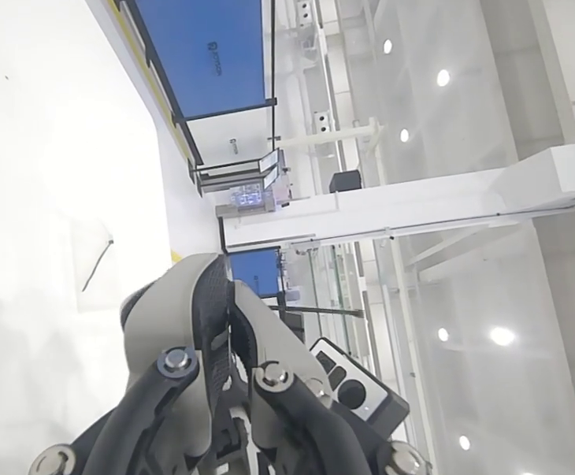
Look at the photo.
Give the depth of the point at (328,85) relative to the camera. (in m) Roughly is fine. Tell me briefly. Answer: The range from the camera to the point at (328,85) is 4.71 meters.
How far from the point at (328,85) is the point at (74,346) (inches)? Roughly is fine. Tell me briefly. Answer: Measured in 3D, the distance from the point at (74,346) to the point at (328,85) is 191 inches.
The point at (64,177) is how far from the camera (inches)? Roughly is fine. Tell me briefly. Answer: Seen from the camera, the point at (64,177) lies at a depth of 14 inches.
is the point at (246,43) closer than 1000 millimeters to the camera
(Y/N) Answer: N
